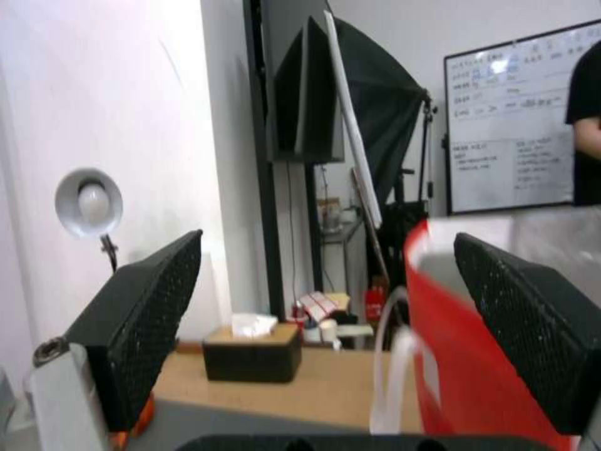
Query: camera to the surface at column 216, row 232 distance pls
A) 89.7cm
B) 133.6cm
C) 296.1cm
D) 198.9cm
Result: A) 89.7cm
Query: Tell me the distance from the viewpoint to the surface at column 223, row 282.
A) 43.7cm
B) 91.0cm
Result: B) 91.0cm
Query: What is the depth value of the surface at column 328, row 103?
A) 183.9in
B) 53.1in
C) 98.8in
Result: B) 53.1in
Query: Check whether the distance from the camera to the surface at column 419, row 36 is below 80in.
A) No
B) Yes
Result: A) No
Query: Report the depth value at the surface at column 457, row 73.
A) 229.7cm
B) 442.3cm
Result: A) 229.7cm
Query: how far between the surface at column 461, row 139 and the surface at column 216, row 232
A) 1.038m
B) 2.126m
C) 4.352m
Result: B) 2.126m
